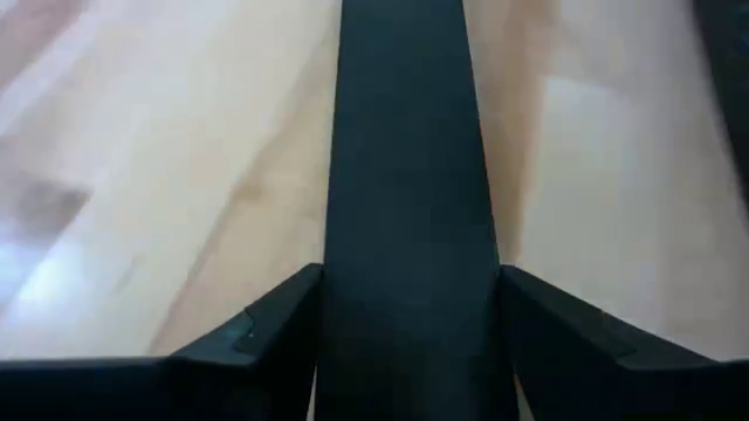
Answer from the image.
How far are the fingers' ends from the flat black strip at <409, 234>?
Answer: My estimate: 0.5 in.
